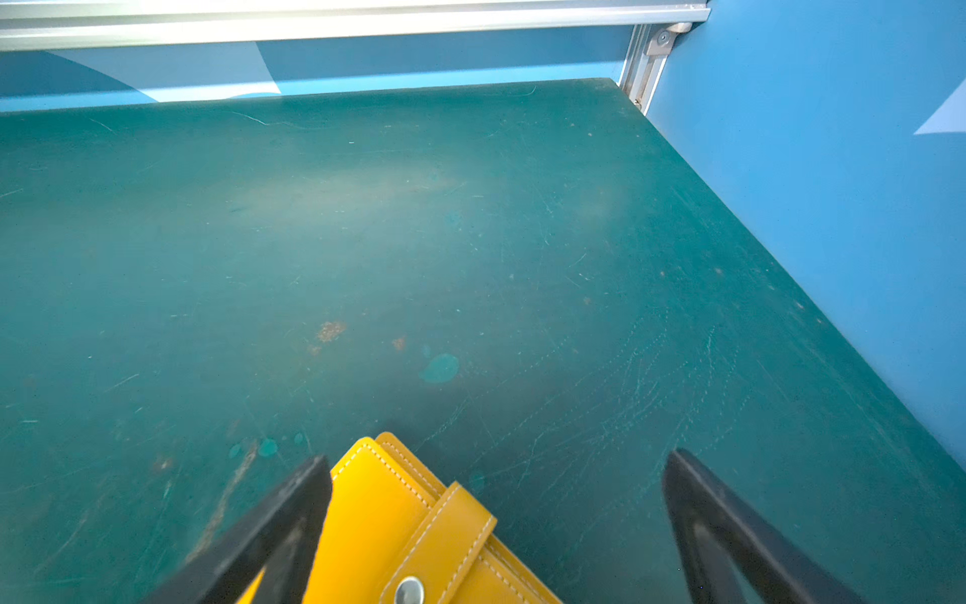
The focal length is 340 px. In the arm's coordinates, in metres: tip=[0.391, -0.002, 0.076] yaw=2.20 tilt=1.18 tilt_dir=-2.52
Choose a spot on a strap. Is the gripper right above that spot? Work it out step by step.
Strap: pixel (444, 546)
Spot straight below the gripper: (478, 504)
Offset right in the image ≈ -0.012 m
Offset up in the image ≈ -0.012 m
Image right, in the arm's axes = (cos(yaw), sin(yaw)) = (cos(2.20), sin(2.20)) = (-0.589, 0.808)
Image up, in the arm's axes = (-sin(yaw), cos(yaw)) = (-0.808, -0.589)
Move = offset right × image right + offset up × image up = -0.012 × (-0.589, 0.808) + (-0.012) × (-0.808, -0.589) = (0.017, -0.003) m
Target = tip + move = (0.391, -0.002) + (0.017, -0.003) = (0.408, -0.005) m
Length of the move = √(0.017² + (-0.003)²) = 0.017 m
Lined up (within 0.02 m)? 0.017 < 0.02, so yes
